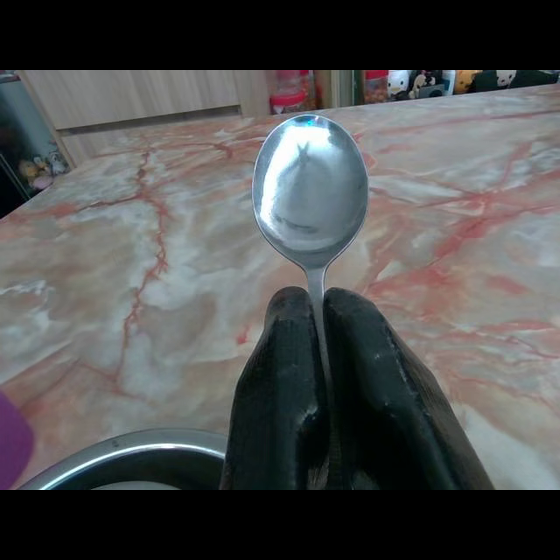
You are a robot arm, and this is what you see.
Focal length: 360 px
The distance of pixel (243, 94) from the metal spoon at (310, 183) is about 0.831m.
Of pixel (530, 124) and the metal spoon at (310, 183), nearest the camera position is the metal spoon at (310, 183).
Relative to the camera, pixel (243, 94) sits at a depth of 0.846m.
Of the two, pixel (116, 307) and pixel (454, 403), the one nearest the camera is pixel (454, 403).
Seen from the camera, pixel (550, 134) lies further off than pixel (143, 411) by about 0.221m.
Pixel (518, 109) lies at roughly 0.527m from the camera.
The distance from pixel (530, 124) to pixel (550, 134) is 0.043m.
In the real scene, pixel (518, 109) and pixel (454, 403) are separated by 0.532m, point to point.
